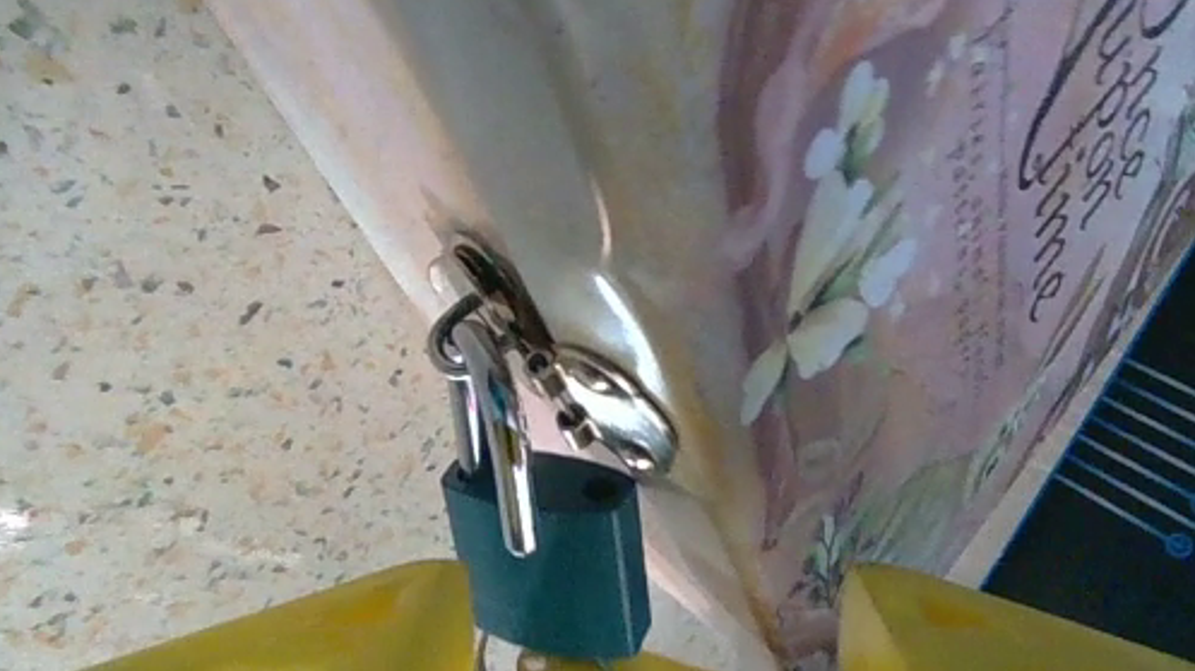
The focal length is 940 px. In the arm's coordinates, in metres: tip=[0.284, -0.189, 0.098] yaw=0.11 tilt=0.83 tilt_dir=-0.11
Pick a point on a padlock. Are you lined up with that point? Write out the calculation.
Padlock: pixel (571, 602)
Going straight down, the gripper lands at: (236, 258)
Offset right in the image ≈ 0.004 m
Offset up in the image ≈ -0.022 m
Image right, in the arm's axes = (cos(yaw), sin(yaw)) = (cos(0.11), sin(0.11)) = (0.994, 0.110)
Image up, in the arm's axes = (-sin(yaw), cos(yaw)) = (-0.110, 0.994)
Move = offset right · image right + offset up · image up = 0.004 · (0.994, 0.110) + (-0.022) · (-0.110, 0.994) = (0.006, -0.021) m
New position = tip + move = (0.284, -0.189) + (0.006, -0.021) = (0.290, -0.210) m
Length of the move = √(0.006² + (-0.021)²) = 0.022 m
Lined up (within 0.02 m)? 0.022 ≥ 0.02, so no
